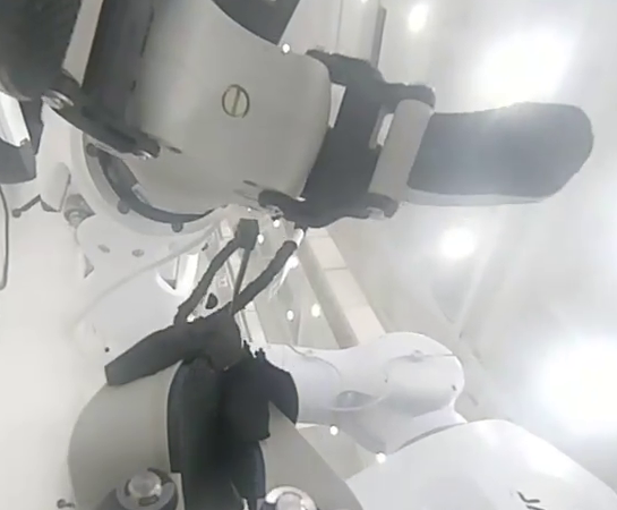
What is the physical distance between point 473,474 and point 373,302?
19.919 feet

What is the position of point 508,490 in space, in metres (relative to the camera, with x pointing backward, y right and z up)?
(-0.368, 0.147, -0.176)

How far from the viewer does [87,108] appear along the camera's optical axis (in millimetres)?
131

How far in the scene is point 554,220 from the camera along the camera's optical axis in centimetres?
508.3

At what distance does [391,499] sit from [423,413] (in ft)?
0.472

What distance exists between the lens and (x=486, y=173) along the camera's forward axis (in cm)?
15.1

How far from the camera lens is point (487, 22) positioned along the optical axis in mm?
5472

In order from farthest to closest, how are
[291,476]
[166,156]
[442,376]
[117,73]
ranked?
[442,376] → [166,156] → [117,73] → [291,476]

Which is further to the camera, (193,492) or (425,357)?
(425,357)

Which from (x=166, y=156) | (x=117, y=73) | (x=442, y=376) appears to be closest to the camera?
(x=117, y=73)

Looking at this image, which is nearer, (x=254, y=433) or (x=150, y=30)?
(x=254, y=433)

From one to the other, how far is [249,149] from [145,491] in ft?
0.355

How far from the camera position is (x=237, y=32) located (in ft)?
0.512

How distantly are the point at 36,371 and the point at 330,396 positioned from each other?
9.636ft

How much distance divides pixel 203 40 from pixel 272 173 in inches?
1.55

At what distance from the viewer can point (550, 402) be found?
16.649ft

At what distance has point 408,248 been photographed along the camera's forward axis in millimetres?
6413

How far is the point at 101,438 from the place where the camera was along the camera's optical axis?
9.9cm

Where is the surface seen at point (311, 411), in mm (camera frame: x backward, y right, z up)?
(-547, 3, -178)

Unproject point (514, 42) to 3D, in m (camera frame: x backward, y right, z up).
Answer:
(-5.273, 1.690, 1.687)

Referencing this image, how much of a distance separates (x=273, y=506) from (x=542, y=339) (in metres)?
5.612

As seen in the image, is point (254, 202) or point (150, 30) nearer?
point (150, 30)

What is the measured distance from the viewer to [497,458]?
0.407 m
